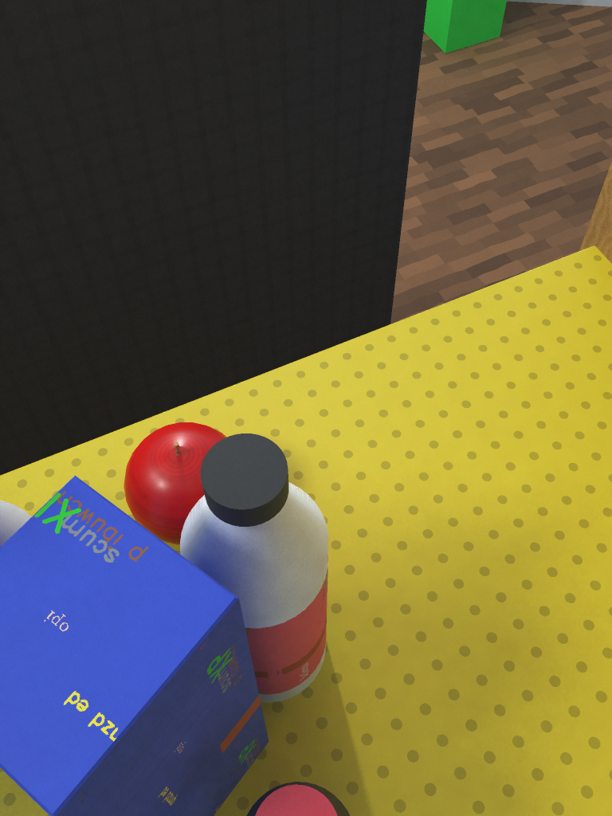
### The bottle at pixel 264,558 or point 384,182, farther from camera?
That would be point 384,182.

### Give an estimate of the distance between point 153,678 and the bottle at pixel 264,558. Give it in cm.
Estimated: 7.4 centimeters.

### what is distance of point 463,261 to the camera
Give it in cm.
Roughly 178.2 centimeters.

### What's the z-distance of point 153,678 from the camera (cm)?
Roughly 23.9 centimeters from the viewpoint.

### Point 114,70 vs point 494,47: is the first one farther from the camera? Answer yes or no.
No.

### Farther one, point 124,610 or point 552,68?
I think point 552,68.

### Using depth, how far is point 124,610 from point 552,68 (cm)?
The distance is about 223.7 centimeters.

